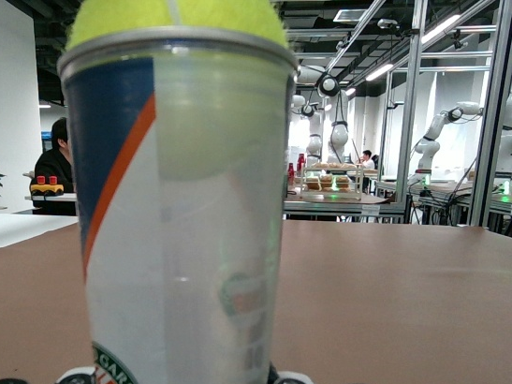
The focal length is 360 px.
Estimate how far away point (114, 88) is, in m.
0.074
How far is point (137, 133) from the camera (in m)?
0.075
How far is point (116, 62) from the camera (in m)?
0.072
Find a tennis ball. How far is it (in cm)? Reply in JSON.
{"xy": [101, 18], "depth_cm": 7.3}
